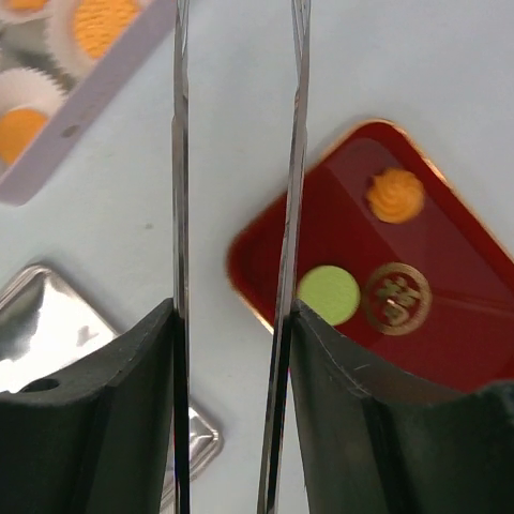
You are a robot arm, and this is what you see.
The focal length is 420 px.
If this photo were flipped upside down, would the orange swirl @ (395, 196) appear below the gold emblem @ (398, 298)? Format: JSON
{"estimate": "yes"}
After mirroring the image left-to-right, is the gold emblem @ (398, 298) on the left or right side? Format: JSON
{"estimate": "left"}
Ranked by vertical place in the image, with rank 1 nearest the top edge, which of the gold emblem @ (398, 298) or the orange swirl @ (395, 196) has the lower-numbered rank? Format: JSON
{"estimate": "the orange swirl"}
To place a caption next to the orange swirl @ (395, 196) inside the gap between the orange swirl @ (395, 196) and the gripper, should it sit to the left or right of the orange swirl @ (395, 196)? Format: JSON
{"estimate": "left"}
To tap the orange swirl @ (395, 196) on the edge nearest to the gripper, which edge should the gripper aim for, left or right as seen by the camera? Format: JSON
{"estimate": "left"}
